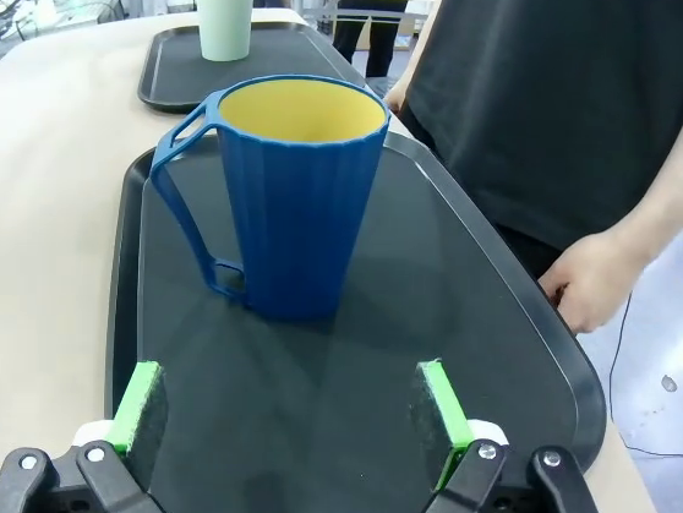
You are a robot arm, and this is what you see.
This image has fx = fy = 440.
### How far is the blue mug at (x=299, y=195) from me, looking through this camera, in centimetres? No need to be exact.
18 centimetres

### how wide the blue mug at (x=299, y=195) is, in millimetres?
102 millimetres

